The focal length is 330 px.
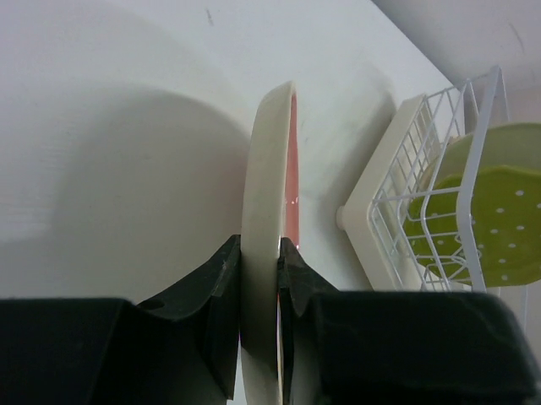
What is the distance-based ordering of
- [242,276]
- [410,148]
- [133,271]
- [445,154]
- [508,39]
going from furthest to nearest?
1. [508,39]
2. [410,148]
3. [445,154]
4. [133,271]
5. [242,276]

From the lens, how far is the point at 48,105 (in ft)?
0.569

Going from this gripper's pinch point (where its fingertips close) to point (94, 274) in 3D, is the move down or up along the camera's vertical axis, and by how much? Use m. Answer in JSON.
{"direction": "down", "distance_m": 0.028}

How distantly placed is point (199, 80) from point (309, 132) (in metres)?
0.143

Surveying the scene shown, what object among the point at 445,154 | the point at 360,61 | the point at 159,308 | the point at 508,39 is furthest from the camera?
the point at 508,39

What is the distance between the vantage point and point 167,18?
232 millimetres

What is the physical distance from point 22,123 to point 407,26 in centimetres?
65.1

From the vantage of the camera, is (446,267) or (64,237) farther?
(446,267)

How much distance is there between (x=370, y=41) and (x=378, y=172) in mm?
223

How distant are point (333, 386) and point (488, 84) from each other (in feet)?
1.573

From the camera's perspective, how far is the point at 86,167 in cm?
18.5

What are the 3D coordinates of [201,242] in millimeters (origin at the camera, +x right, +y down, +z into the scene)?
(-51, 33, 234)

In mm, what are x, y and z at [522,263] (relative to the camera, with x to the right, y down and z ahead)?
(314, 87, 407)

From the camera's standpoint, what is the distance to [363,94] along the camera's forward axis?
45.6cm

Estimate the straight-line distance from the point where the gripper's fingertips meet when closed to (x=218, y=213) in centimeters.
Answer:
10.4

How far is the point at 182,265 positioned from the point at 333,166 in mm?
226

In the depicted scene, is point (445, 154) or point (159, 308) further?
point (445, 154)

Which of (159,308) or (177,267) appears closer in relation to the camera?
(159,308)

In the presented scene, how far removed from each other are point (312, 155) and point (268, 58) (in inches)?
4.18

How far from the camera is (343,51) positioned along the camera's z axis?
1.380 ft

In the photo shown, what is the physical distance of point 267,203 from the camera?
120 mm

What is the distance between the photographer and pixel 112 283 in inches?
7.42

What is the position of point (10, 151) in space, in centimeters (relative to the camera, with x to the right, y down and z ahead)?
(-12.9, -2.1, 16.0)

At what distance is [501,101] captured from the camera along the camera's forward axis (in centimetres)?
47.3

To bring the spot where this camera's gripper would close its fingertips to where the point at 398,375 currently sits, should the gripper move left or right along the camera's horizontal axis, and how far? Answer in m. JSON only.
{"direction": "right", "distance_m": 0.017}

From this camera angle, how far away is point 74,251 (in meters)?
0.177

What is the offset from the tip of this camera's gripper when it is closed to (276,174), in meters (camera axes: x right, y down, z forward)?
(0.007, -0.025, -0.026)
